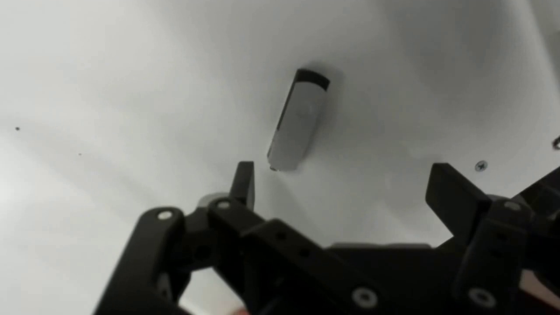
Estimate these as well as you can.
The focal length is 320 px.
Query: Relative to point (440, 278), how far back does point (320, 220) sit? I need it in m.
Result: 0.123
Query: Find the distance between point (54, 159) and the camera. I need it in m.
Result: 0.171
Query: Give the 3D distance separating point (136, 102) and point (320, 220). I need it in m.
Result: 0.128
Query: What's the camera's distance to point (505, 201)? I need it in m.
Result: 0.118
